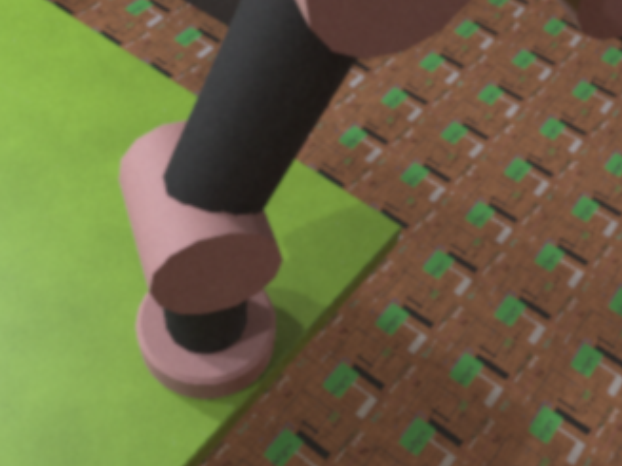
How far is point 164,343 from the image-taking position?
0.55 meters

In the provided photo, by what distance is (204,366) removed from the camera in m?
0.54

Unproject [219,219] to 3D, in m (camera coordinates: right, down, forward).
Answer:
(-0.052, -0.007, 0.414)

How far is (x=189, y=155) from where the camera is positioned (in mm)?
404

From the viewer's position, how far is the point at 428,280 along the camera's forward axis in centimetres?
161.6

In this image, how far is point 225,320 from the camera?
51.5 centimetres

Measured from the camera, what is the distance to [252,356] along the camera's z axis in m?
0.55

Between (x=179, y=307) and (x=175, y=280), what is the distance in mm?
31

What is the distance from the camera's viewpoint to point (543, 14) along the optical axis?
220.6cm

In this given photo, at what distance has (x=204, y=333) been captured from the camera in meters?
0.52

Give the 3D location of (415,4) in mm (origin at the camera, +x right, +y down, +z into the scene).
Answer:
(44, -97, 323)

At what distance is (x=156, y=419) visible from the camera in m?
0.55

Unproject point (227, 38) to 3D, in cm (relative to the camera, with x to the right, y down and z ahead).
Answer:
(-4.2, -9.5, 36.8)
